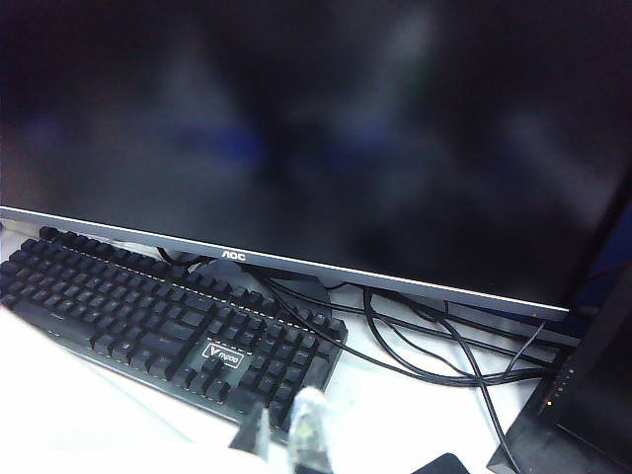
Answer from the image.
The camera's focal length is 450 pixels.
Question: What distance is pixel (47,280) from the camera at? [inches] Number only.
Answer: 21.1

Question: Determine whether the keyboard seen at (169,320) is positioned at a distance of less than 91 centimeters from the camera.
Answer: yes

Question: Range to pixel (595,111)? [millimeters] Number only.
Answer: 299

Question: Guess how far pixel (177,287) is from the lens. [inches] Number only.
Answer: 20.8

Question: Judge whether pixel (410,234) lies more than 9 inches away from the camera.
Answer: yes

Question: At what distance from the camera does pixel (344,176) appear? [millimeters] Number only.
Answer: 365

